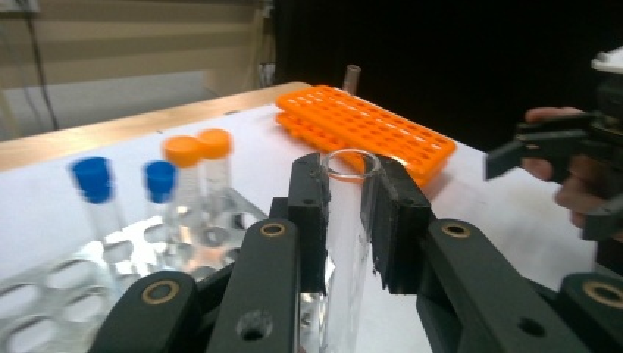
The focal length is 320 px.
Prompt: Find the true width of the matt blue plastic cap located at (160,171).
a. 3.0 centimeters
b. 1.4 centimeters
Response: b

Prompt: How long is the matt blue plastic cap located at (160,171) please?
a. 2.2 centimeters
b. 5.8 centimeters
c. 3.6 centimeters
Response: a

